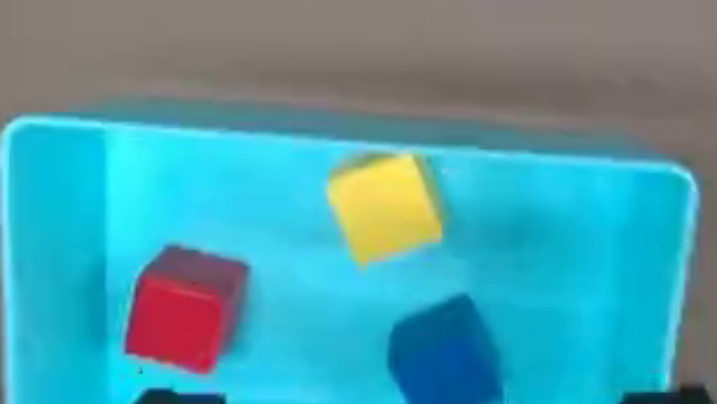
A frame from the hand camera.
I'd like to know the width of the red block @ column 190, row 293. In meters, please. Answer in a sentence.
In reality, the red block @ column 190, row 293 is 0.055 m wide.
